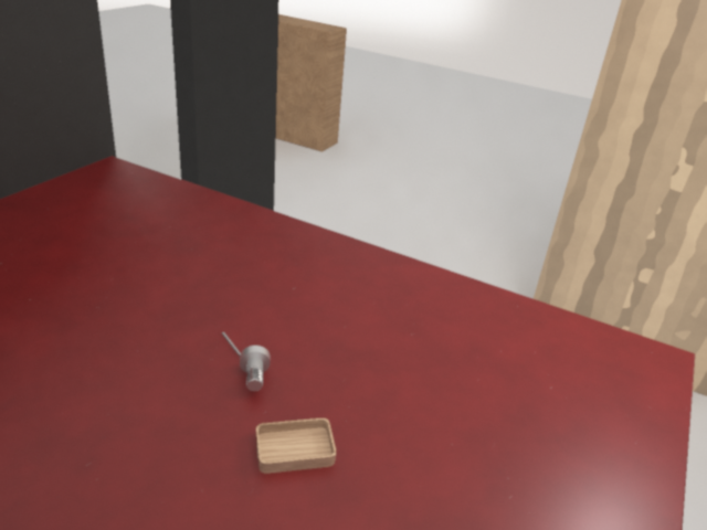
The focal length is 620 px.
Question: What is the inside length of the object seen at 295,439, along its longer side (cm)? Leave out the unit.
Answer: 7.9

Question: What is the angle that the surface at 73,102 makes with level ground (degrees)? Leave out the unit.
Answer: 90

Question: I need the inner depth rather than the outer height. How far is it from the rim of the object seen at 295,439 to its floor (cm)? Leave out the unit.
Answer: 1.4

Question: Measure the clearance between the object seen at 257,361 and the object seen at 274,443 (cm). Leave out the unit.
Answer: 5.8

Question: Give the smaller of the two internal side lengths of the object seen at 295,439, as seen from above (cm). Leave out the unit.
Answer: 5.3

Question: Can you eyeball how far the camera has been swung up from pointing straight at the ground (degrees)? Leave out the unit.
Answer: 58

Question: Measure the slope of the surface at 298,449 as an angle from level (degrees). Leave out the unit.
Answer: 0

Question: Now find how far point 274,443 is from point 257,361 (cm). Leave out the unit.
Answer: 11.4

